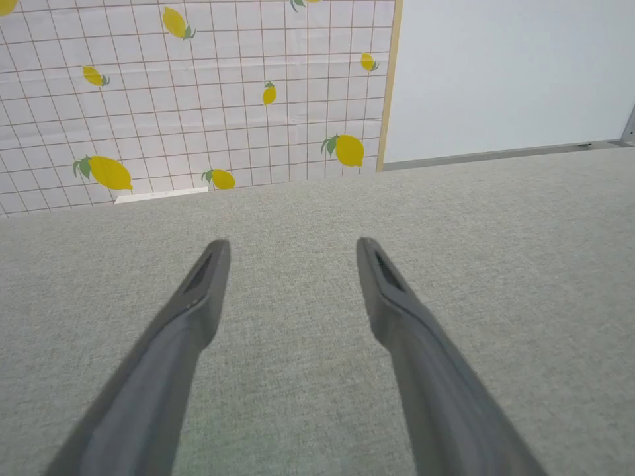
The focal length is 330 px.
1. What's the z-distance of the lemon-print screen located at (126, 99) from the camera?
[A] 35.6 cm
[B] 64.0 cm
B
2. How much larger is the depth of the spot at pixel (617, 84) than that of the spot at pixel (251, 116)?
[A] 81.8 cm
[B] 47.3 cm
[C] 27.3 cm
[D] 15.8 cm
B
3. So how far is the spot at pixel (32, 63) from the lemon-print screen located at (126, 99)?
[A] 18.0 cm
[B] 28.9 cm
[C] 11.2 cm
A
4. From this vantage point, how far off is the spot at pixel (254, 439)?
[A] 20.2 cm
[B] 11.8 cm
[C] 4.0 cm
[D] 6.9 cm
B
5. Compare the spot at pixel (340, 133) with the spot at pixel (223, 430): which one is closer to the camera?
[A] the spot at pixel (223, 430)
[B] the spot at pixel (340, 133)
A
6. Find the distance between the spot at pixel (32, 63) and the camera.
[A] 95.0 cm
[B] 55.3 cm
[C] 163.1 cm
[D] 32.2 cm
B
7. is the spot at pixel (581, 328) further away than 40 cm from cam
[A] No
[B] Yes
A
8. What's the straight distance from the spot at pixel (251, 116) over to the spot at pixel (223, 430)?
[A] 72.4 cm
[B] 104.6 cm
A
